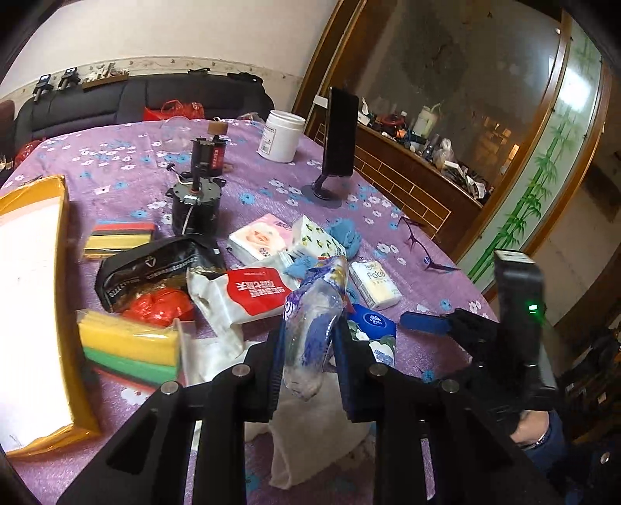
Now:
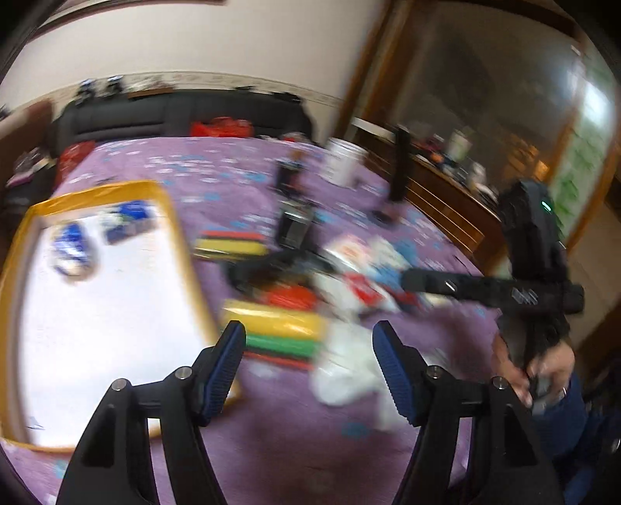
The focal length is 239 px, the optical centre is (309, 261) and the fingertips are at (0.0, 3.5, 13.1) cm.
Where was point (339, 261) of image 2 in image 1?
[241, 251]
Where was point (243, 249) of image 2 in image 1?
[128, 244]
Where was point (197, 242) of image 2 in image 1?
[87, 240]
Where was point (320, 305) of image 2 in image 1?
[191, 315]
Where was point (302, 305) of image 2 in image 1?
[165, 317]
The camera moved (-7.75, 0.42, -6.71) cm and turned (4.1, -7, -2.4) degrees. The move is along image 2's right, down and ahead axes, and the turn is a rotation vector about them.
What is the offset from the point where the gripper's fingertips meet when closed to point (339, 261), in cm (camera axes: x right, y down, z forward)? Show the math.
In image 1: (241, 251)
Lens distortion: small
With the camera's turn undone = (241, 251) rotated by (-4.1, 7, 2.4) degrees = (272, 266)
Parallax in x = 272 - 339 = -67 px
Pixels from centre = 272 - 309 = -37 px
Depth = (focal length * move right - pixels from centre * move ahead) / parallax = (239 * (-7.75) - (-37) * (-6.71)) / (-67) = (-1852.25 - 248.27) / (-67) = -2100.52 / (-67) = 31.4 cm
Right of the camera = (x - centre x) * depth / focal length = (339 - 309) * 31.4 / 239 = 3.9 cm
Down from the camera = (y - centre y) * depth / focal length = (261 - 261) * 31.4 / 239 = 0.0 cm
From the fingertips = (right, down, depth) - fingertips = (3.9, 0.0, 31.4) - (0.0, 3.5, 13.1) = (3.9, -3.5, 18.3) cm
Would closing now pinch that exact spot? no
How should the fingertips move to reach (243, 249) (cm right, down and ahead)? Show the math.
In image 1: (128, 244)
Lens distortion: too large to triangulate
Depth by eye: about 27.4 cm
Right of the camera: about -7.8 cm
Down from the camera: about -1.4 cm
From the fingertips = (right, down, depth) - fingertips = (-7.8, -1.4, 27.4) - (0.0, 3.5, 13.1) = (-7.8, -4.9, 14.3) cm
Would closing now pinch that exact spot? no
